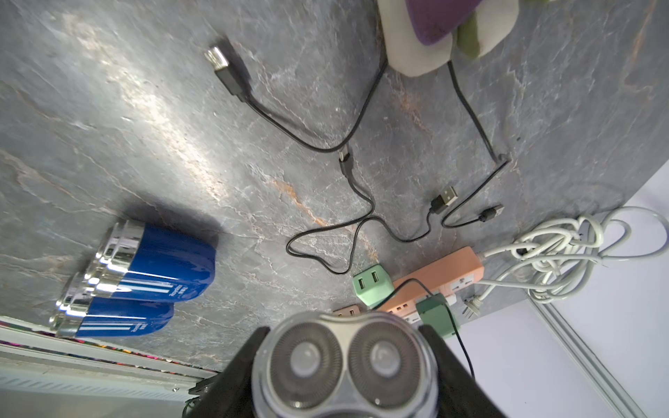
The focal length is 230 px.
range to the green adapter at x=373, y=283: 0.276 meters.
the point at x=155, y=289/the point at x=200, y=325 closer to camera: The point at x=155, y=289.
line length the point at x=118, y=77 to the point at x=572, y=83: 0.291 meters.
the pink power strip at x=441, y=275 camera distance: 0.314 meters.
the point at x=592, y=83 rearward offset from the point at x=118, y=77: 0.078 meters.
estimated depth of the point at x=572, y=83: 0.179 meters.
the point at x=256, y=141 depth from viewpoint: 0.144 meters.
